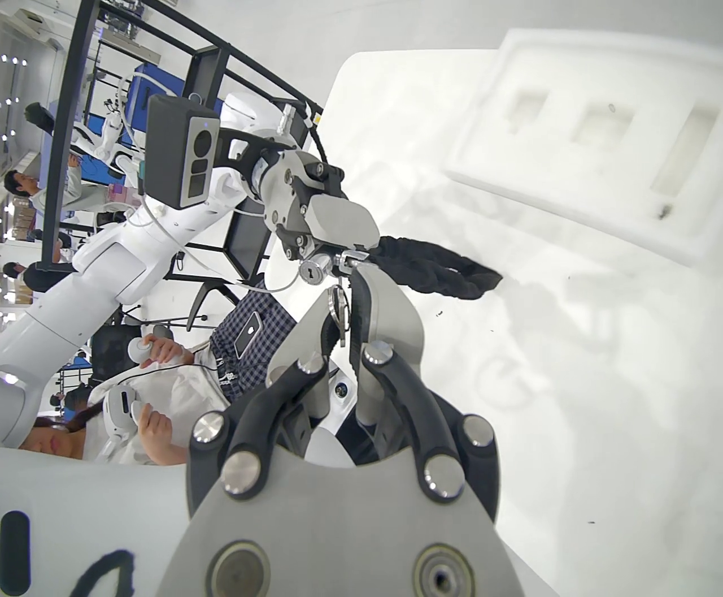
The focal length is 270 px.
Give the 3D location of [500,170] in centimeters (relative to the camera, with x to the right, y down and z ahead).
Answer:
(19.6, -15.7, 34.2)

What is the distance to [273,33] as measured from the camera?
2.236 meters

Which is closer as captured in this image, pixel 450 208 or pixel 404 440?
pixel 404 440

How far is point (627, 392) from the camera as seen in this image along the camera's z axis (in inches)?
10.80

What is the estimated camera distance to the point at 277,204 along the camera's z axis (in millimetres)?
244

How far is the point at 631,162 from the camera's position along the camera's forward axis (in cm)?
25.8

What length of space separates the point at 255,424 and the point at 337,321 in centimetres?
5.2

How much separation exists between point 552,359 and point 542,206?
0.631 ft

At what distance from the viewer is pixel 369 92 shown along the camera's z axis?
0.544m

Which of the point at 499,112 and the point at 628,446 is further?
the point at 499,112

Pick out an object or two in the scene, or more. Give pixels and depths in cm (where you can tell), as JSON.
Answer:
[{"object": "white foam tray", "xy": [593, 57], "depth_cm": 27.3}, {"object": "black braided cable", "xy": [437, 267]}, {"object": "key ring", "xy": [338, 303]}, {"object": "keyhole", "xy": [309, 273], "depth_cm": 19.4}]

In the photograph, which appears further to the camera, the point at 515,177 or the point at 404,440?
the point at 515,177

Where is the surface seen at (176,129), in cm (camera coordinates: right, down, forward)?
(-10.9, -9.9, 15.9)

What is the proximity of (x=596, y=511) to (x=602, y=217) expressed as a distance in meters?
0.345

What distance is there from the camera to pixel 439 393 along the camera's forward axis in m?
0.417

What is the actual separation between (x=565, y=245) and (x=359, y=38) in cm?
186.6

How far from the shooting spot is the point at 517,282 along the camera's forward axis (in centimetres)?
35.3

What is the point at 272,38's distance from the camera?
88.18 inches
